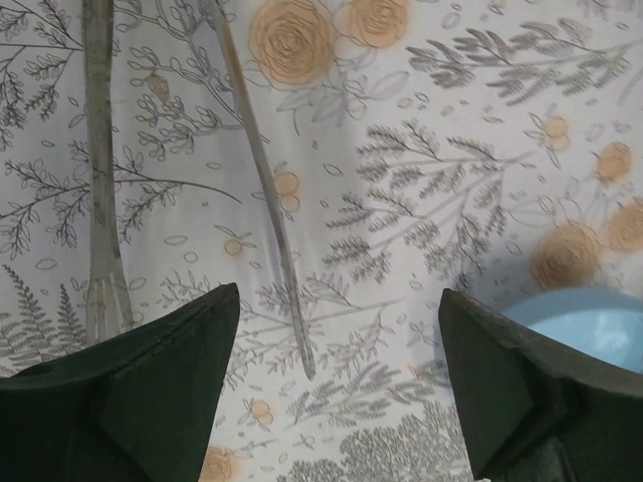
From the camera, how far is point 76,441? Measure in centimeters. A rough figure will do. 6
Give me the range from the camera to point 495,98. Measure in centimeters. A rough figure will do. 21
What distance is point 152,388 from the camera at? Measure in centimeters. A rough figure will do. 9
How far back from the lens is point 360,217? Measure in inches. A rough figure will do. 9
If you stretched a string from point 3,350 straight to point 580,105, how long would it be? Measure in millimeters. 325
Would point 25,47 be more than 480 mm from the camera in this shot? no
